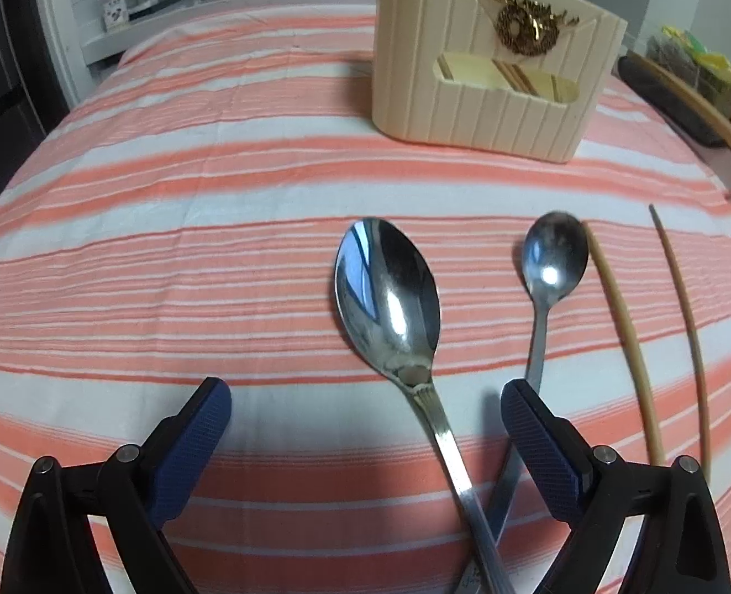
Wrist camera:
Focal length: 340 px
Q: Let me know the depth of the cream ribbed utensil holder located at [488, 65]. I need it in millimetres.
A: 156 millimeters
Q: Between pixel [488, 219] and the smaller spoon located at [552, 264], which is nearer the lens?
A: The smaller spoon located at [552, 264]
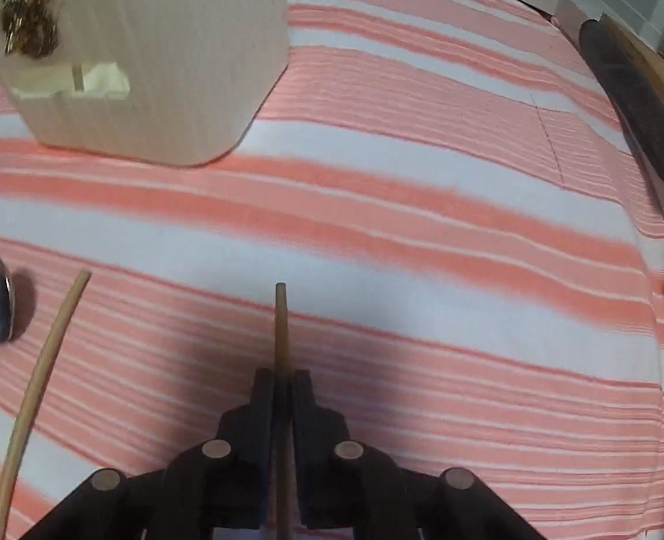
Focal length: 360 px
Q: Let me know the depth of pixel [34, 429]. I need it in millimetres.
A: 103 millimeters
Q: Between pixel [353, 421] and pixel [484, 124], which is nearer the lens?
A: Pixel [353, 421]
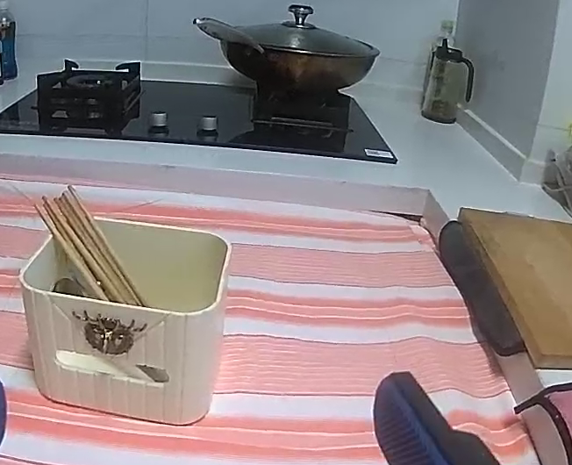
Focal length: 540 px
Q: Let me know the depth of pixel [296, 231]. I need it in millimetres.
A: 781 millimeters
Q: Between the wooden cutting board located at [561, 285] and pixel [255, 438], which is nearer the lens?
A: Pixel [255, 438]
